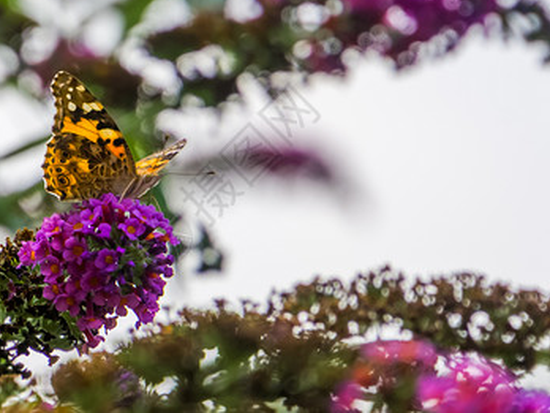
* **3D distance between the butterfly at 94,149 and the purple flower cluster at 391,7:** 7.6 inches
